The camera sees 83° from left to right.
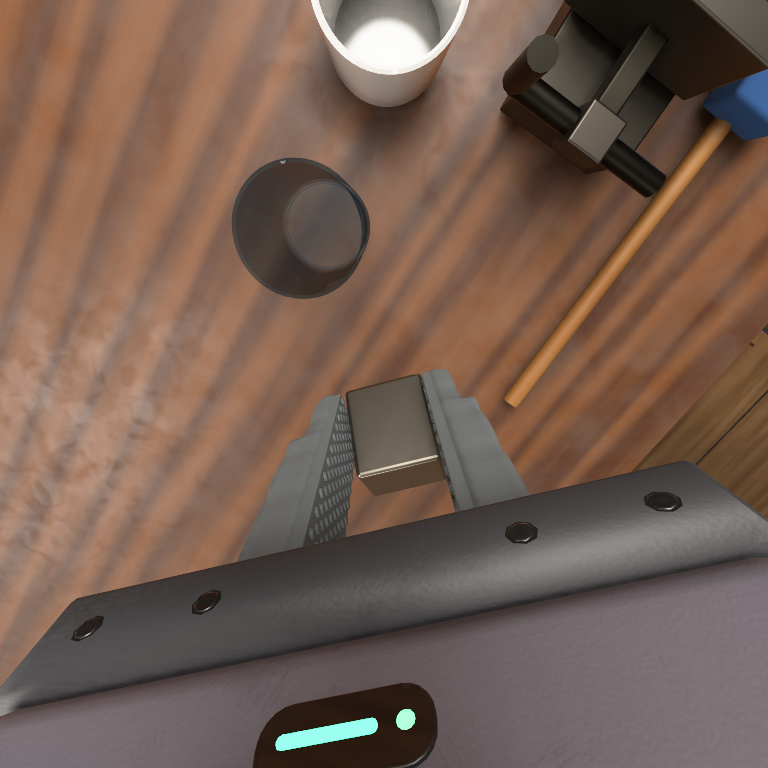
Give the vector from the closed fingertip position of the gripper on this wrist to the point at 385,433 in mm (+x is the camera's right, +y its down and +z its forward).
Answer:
(-1, 9, -10)

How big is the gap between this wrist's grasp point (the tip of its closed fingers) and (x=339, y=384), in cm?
24.3

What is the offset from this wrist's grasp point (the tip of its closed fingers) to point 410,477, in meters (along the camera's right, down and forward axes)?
(0.009, 0.028, -0.007)

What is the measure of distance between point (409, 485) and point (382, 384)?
1.77 inches

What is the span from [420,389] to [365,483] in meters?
0.044

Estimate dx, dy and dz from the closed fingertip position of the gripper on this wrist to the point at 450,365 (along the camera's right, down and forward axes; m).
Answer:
(0.062, -0.028, 0.233)

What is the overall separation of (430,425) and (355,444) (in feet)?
0.102

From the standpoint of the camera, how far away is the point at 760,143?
353 millimetres

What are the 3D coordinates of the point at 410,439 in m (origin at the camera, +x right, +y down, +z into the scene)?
(0.010, 0.022, 0.171)

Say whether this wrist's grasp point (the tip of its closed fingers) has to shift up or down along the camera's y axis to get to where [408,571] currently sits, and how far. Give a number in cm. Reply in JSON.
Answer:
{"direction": "down", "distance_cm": 1.7}

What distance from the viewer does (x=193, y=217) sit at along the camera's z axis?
0.369m

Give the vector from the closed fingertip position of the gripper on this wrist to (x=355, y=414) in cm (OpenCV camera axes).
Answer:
(-1.4, 0.2, -0.3)

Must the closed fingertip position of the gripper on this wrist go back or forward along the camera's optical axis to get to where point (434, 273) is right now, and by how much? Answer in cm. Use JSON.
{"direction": "forward", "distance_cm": 20.2}

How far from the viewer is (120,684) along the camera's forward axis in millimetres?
61

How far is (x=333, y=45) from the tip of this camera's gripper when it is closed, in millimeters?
215

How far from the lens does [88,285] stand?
1.273 feet

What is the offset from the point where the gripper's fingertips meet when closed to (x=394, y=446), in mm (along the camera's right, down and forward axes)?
(2, 14, -14)

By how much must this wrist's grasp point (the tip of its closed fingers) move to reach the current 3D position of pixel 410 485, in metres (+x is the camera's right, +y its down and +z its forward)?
(0.010, 0.033, 0.002)

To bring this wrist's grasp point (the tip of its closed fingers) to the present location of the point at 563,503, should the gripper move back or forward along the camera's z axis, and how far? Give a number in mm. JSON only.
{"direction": "back", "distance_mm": 117}

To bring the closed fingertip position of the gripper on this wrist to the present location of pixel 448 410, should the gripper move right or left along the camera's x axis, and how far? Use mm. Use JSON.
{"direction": "right", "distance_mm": 19}
